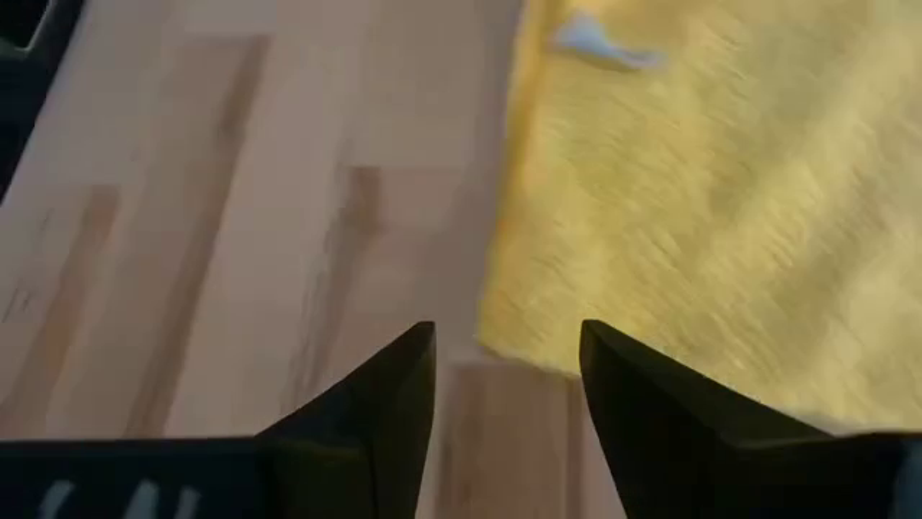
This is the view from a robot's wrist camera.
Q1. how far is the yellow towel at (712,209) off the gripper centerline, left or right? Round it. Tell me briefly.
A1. Should be 6 centimetres right.

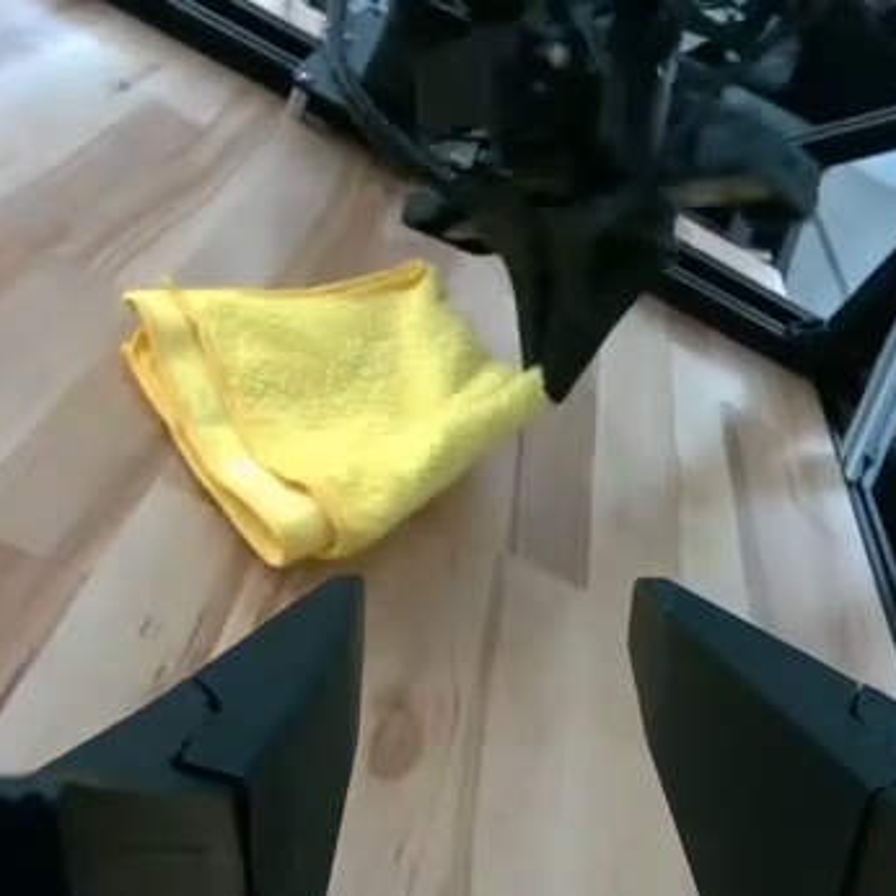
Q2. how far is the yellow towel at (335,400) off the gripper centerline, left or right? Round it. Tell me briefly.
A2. Should be 5 centimetres left.

